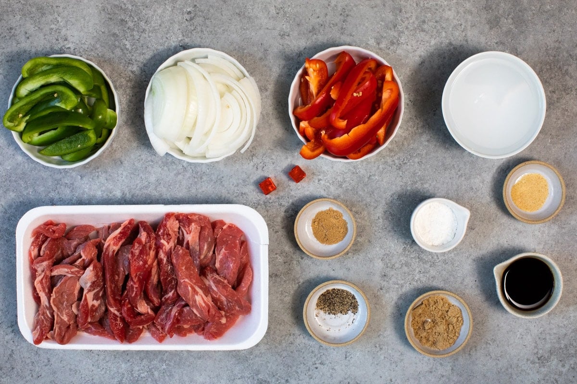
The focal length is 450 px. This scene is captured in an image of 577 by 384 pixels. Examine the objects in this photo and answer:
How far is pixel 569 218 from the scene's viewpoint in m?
2.57

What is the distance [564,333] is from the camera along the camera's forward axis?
2.58 metres

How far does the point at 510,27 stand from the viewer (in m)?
2.53

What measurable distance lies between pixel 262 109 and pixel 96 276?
1.26 metres

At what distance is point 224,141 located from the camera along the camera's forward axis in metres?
2.33

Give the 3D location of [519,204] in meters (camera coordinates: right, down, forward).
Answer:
(1.27, 0.07, 2.48)

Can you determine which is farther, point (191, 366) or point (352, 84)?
point (191, 366)

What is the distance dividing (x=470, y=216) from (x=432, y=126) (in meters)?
0.55

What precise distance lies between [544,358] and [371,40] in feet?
6.77

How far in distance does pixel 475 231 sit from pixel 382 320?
0.73 m

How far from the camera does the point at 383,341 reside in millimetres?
2578

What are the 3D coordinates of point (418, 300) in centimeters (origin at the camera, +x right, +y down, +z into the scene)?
(71, 59, 248)

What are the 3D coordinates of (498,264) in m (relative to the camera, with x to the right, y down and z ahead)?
(1.13, 0.39, 2.44)

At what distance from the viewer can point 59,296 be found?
7.70ft

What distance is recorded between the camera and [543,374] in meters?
2.59

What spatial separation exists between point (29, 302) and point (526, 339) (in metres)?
2.75

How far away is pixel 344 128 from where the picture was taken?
222cm

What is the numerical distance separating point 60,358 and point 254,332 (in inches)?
47.3

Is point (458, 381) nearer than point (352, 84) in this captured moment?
No

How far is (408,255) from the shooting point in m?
2.57
